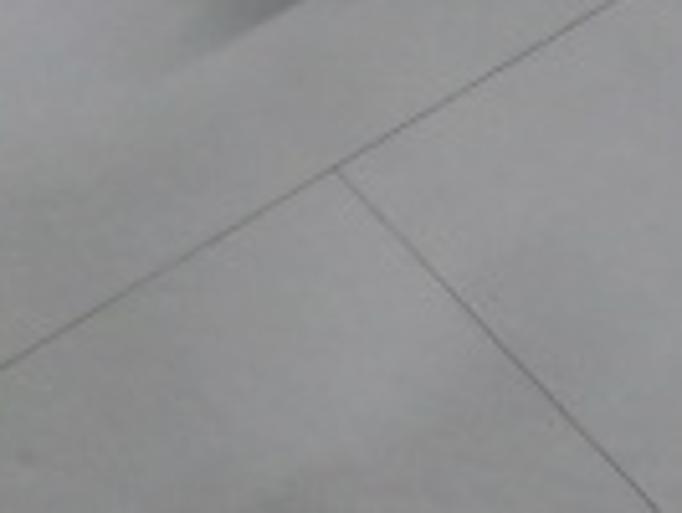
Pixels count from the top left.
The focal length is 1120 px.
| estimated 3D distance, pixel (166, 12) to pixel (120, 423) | 3.1 in |
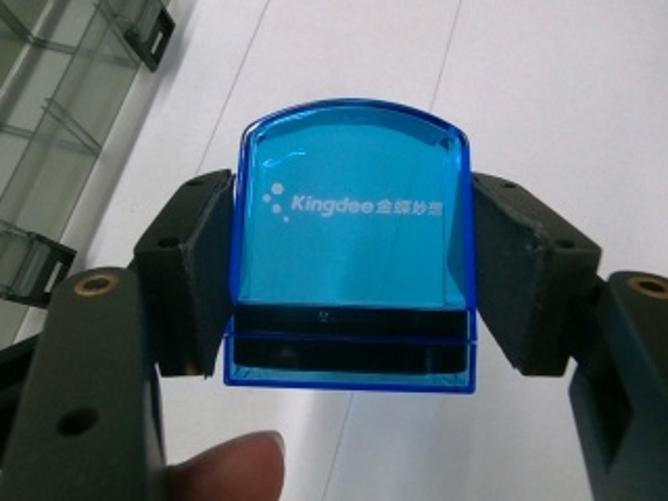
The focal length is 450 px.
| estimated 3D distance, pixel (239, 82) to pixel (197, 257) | 6.3 in |
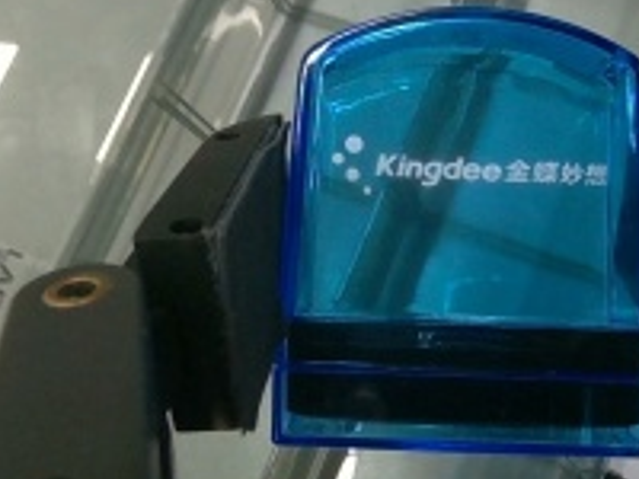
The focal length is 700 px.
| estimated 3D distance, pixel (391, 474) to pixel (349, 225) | 4.4 in |
